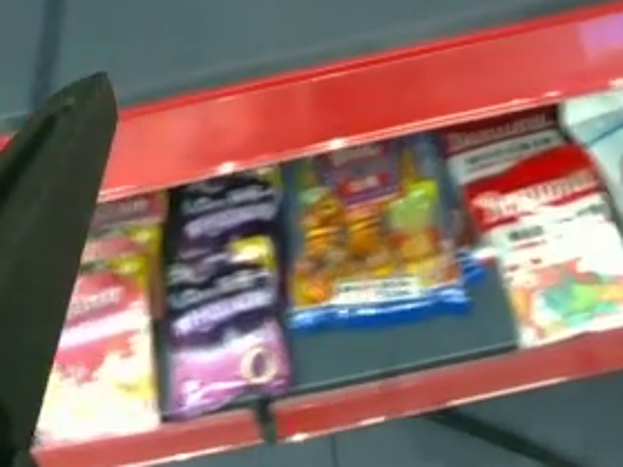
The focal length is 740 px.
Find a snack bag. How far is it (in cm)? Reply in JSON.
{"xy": [222, 271], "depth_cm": 71.9}
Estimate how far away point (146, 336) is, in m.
0.685
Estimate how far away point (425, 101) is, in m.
0.325
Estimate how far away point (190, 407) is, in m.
0.657
